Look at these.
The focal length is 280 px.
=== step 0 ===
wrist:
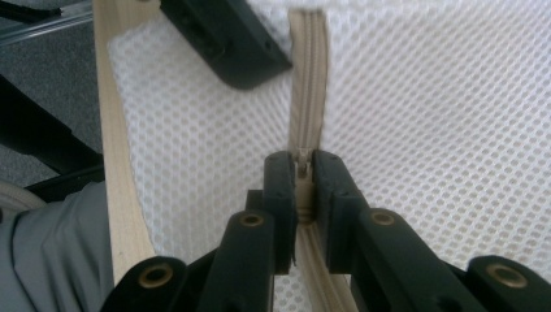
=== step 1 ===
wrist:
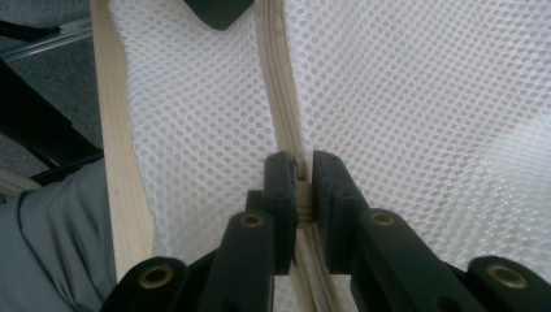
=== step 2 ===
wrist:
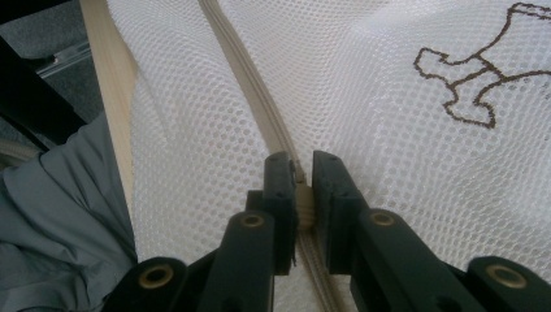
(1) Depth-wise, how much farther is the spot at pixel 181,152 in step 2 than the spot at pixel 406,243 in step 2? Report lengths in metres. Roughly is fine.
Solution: 0.06 m
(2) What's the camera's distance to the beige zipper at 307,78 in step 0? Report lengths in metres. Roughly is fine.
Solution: 0.10 m
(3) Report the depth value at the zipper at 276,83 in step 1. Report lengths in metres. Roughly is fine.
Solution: 0.11 m
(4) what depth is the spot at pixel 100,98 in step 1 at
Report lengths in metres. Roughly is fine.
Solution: 0.18 m
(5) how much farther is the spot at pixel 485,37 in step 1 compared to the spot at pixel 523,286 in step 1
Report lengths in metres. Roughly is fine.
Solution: 0.10 m
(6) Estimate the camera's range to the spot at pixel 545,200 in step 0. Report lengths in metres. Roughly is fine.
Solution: 0.10 m
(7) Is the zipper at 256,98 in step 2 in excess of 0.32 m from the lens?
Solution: No
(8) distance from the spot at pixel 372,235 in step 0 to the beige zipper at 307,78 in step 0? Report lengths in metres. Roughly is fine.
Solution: 0.06 m
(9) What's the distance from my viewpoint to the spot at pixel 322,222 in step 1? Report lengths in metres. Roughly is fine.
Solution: 0.08 m
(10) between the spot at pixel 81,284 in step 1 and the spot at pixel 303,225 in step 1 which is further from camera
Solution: The spot at pixel 81,284 in step 1
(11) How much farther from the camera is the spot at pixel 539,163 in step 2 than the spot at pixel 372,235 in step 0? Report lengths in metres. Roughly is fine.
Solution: 0.07 m
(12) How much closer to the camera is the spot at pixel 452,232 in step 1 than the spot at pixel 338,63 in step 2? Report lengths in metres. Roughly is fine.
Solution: 0.07 m
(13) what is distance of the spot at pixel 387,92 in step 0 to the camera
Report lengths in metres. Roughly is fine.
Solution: 0.10 m
